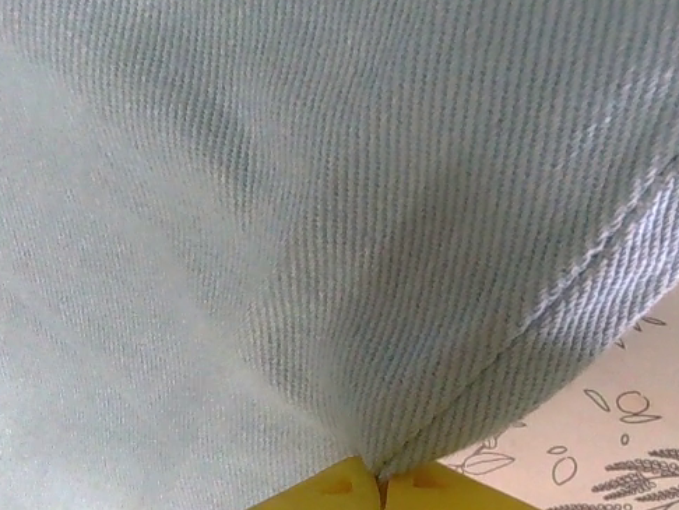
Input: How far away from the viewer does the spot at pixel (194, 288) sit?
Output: 122 mm
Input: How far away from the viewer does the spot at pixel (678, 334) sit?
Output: 95 mm
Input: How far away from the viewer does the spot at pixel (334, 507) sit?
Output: 72 mm
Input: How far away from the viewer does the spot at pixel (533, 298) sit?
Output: 76 mm
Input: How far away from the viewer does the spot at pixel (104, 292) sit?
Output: 132 mm
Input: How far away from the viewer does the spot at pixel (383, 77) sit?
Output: 84 mm
